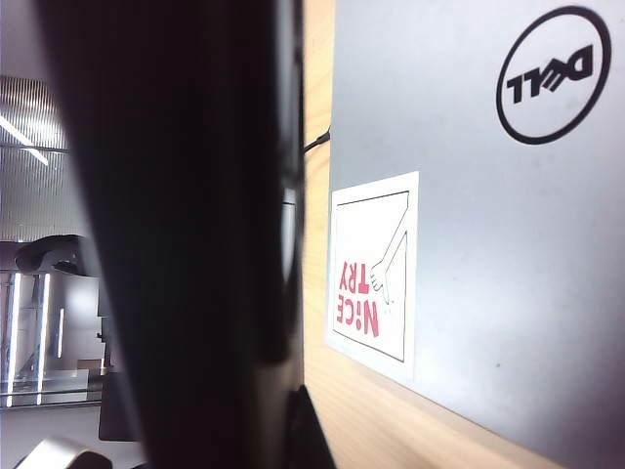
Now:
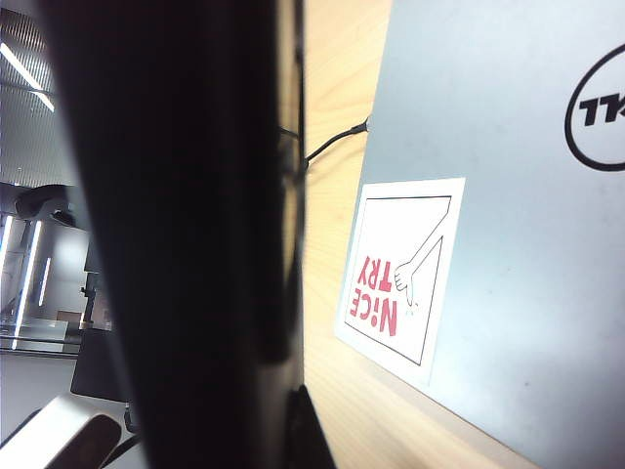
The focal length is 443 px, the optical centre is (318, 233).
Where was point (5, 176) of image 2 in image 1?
[8, 234]
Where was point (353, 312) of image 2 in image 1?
[339, 318]
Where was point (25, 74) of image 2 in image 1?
[17, 134]
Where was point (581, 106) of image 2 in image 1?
[508, 85]
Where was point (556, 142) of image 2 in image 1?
[491, 124]
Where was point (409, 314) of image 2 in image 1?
[388, 312]
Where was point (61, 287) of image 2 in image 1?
[77, 336]
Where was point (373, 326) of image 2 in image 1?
[358, 330]
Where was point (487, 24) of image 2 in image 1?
[419, 20]
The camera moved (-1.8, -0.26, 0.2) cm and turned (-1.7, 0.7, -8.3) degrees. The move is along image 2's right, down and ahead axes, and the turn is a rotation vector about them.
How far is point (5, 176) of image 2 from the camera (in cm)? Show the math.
Match in image 1: (8, 234)
Lens distortion: small
With the camera's turn undone = (8, 234) rotated by (1.7, -0.7, 8.3) degrees = (3, 175)
Parallax in x = 3 - 5 = -2 px, too small to triangulate
Depth ≈ 403.8 cm
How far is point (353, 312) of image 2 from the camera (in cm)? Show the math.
Match in image 1: (339, 318)
Lens distortion: small
With the camera's turn undone = (339, 318) rotated by (1.7, -0.7, 8.3) degrees = (322, 306)
Parallax in x = 322 - 353 = -31 px
Pixels from centre = 322 - 318 = 4 px
Depth = (focal length * move right - pixels from centre * move ahead) / parallax = (443 * (-1.8) - 4 * 0.2) / (-31) = (-797.4 - 0.8) / (-31) = -798.2 / (-31) = 25.7 cm
